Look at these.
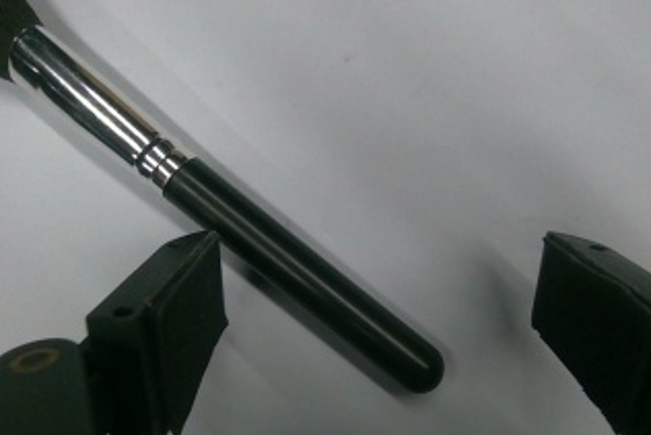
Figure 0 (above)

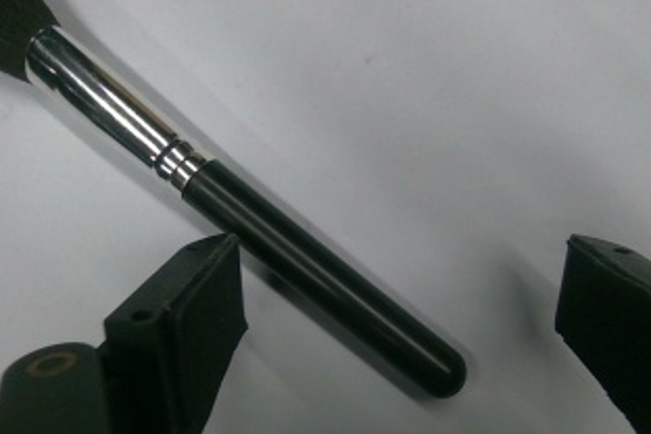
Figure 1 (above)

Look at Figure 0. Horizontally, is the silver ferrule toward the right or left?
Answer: Left
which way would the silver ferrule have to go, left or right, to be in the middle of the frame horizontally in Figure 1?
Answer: Right
